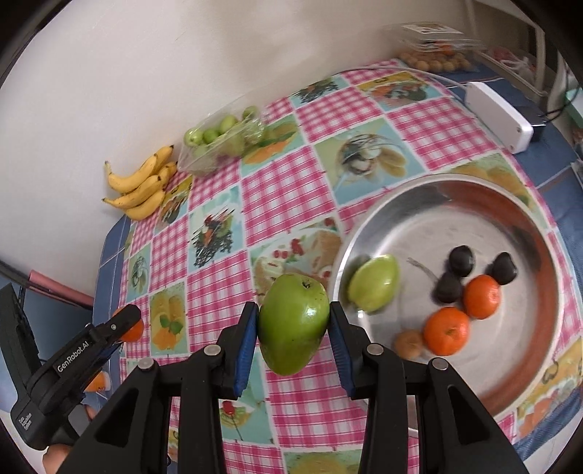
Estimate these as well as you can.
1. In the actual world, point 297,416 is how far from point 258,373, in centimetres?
Approximately 6.6 centimetres.
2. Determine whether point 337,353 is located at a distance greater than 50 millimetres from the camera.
yep
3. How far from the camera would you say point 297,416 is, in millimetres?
I'd say 182 millimetres.
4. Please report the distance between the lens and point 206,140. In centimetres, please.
Point 206,140 sits about 40.0 centimetres away.
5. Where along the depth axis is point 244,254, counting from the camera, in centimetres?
Point 244,254 sits about 28.5 centimetres away.
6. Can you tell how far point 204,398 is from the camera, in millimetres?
Point 204,398 sits about 50 millimetres away.
